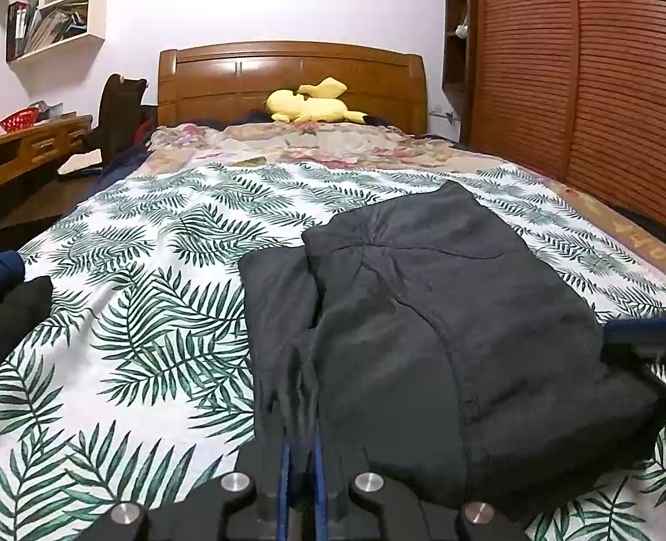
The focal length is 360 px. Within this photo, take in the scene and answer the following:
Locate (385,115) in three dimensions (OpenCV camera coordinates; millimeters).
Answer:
(300, -863, 1826)

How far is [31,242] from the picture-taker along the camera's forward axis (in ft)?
1.528

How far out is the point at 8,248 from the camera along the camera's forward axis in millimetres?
843

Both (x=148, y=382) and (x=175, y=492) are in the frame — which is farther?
(x=148, y=382)

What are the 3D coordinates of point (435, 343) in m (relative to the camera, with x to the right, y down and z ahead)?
(0.046, 0.031, 0.151)

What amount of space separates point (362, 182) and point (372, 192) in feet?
0.257

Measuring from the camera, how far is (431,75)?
6.232 ft

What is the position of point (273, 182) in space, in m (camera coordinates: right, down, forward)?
(-0.123, -0.188, 0.734)

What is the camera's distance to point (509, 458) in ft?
0.373

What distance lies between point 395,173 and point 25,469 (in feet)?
3.123

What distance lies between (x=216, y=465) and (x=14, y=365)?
174 mm

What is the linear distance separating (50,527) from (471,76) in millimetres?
2015

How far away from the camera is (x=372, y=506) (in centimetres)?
6.7

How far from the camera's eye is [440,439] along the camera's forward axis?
0.120 m

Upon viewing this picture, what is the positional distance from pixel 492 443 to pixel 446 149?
4.876 ft

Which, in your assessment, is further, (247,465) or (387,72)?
(387,72)

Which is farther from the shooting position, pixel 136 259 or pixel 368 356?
pixel 136 259

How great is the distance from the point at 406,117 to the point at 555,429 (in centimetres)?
202.1

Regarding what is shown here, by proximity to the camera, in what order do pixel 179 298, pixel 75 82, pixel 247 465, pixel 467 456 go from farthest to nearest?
1. pixel 75 82
2. pixel 179 298
3. pixel 467 456
4. pixel 247 465

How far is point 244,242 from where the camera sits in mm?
449

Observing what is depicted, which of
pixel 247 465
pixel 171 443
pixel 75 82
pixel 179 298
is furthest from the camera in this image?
pixel 75 82

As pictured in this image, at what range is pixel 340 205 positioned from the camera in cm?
62.2

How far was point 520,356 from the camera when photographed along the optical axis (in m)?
0.147
